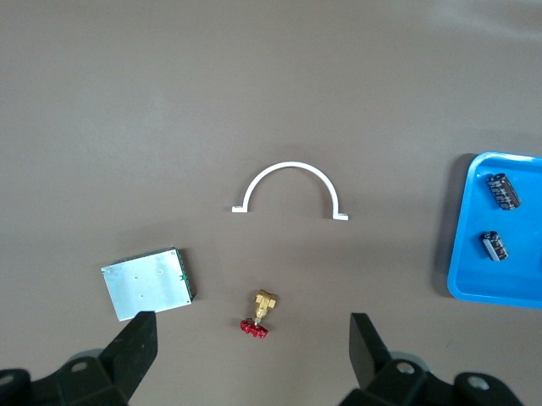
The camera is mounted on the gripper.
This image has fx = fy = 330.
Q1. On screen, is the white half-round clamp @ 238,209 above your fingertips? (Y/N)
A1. Y

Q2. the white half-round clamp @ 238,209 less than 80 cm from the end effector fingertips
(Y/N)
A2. Y

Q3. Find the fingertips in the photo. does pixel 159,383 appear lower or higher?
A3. lower

